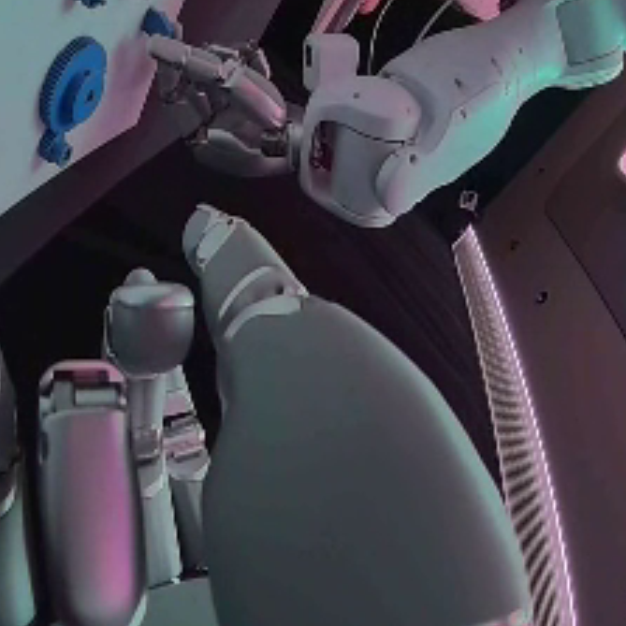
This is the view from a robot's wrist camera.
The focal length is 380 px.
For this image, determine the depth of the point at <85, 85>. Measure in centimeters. Approx. 21.4 cm
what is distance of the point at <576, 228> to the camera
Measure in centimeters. Approx. 213.3 cm
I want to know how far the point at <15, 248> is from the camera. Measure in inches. Approx. 10.9 in
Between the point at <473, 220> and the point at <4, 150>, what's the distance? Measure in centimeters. Approx. 350.3 cm
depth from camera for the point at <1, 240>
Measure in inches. Approx. 9.7 in
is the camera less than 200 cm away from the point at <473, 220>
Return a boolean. False
